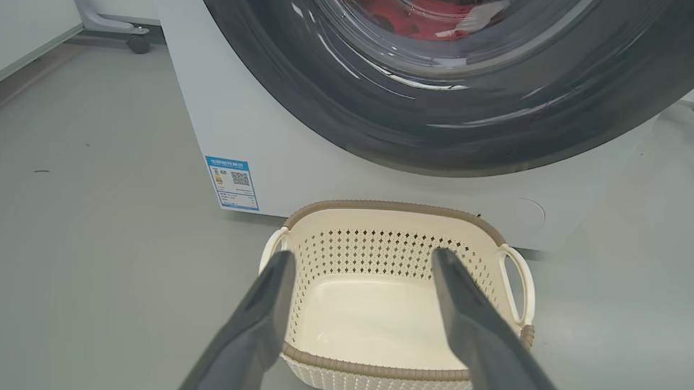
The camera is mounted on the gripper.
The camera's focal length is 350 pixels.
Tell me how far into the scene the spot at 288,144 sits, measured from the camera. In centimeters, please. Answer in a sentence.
The spot at 288,144 appears at a camera distance of 46.7 cm.
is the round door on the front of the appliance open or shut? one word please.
shut
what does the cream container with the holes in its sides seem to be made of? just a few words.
it looks like plastic
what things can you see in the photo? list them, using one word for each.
washer, basket, label, floor, gripper, wheel
